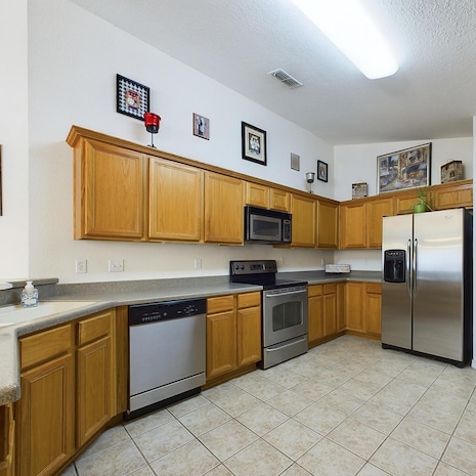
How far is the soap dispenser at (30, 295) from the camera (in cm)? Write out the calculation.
Edge pixels: (29, 280), (29, 307)
Real size ≈ 17.0 cm
Size in pixels = 307 - 280 = 27 px
Focal length ≈ 300 px
Distance = focal length · real size / size in pixels = 300 · 17.0 / 27 = 188.9 cm
